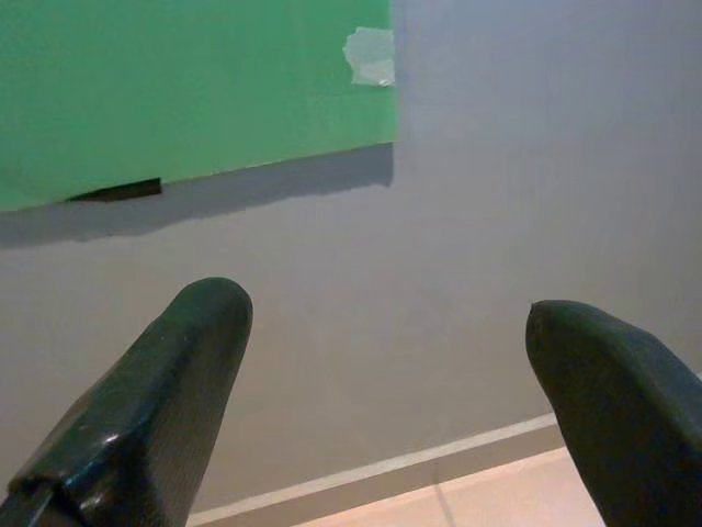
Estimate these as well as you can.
At what distance from the camera does the surface at <360, 503> appear? Roughly is fine.
~83 cm.
the surface at <482, 450> or the surface at <248, 224> nearer to camera
The surface at <248, 224>.
How far away does the surface at <473, 93> sit from the point where this was shot? Roughly is fine.
~42 cm.
What depth would a depth sensor at the camera report for the surface at <521, 34>? Roughly is fine.
~40 cm.
depth from camera for the surface at <437, 453>
Roughly is fine.
~81 cm.
For this image, determine the depth of the surface at <586, 312>. Roughly is fine.
~9 cm.
